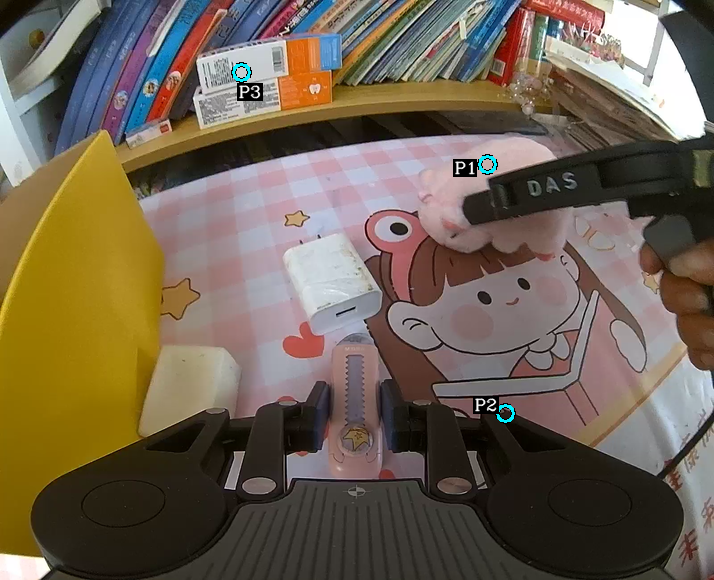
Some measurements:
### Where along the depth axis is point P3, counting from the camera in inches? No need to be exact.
10 inches.

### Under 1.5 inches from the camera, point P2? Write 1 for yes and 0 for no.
0

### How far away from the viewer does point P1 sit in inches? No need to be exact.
7 inches.

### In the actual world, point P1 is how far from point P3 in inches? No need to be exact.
10 inches.

